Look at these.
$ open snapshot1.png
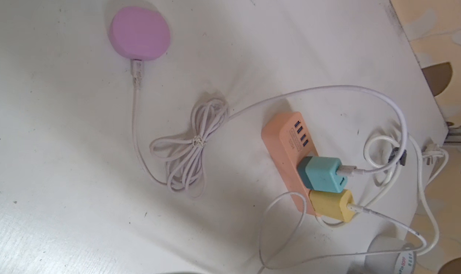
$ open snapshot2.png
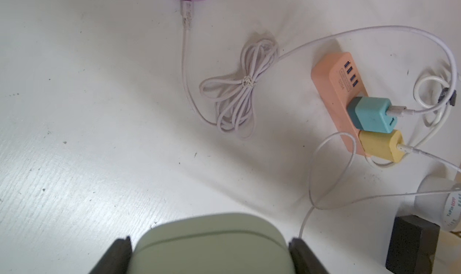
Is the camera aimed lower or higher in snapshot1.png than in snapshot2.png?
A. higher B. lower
A. higher
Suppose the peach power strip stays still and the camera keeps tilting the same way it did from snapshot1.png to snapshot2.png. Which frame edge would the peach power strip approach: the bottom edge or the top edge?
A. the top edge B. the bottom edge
A. the top edge
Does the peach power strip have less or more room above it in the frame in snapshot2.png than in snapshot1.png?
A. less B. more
A. less
